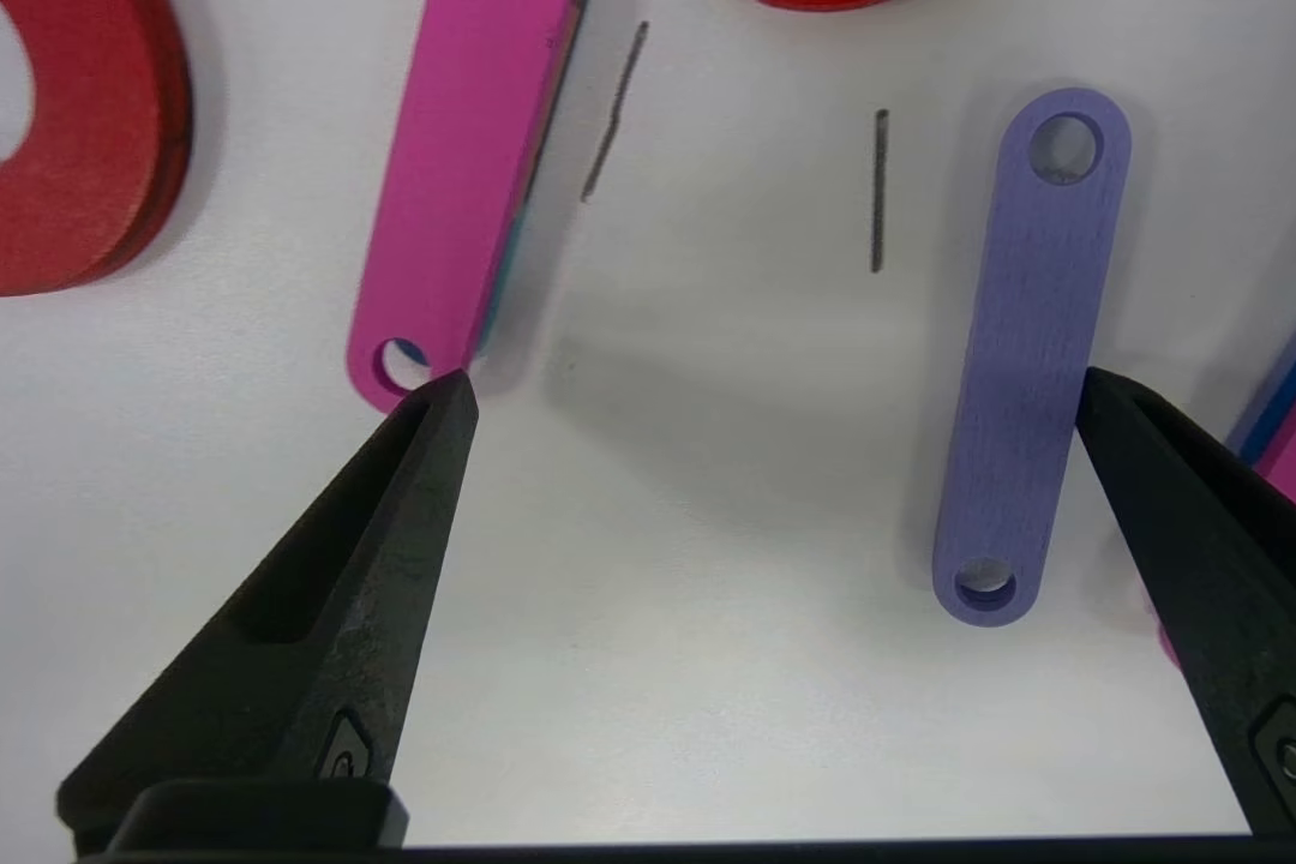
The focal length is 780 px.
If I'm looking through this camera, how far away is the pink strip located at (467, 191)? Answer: 11.9 cm
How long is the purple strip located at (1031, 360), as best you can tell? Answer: 9.0 cm
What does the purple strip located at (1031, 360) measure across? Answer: 1.9 cm
